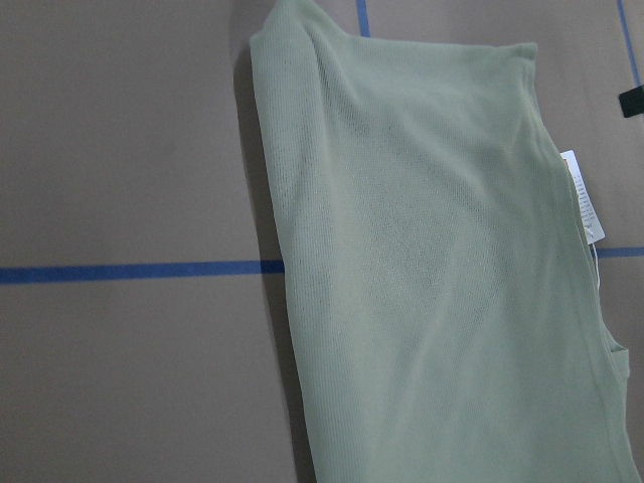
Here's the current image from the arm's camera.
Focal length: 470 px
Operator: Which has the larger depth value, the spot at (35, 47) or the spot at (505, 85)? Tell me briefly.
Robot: The spot at (505, 85) is farther.
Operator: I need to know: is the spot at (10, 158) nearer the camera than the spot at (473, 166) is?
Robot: Yes
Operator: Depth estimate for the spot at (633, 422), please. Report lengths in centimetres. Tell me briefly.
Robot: It's 46.5 cm away.
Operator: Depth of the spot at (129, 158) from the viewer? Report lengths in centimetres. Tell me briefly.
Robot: 31.1 cm from the camera.
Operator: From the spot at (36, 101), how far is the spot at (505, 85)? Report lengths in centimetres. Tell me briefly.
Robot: I get 41.9 cm.
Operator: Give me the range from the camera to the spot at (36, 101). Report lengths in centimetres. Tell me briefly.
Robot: I'd estimate 29.4 cm.
